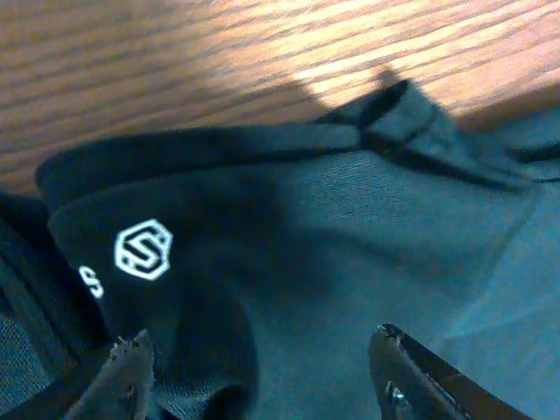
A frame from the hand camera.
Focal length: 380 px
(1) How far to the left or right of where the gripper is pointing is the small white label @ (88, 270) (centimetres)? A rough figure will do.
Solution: Left 5 cm
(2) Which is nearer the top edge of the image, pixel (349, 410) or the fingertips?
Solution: The fingertips
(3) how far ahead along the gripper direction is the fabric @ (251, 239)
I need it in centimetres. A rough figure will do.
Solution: Approx. 4 cm
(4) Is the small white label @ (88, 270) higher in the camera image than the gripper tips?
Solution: Yes
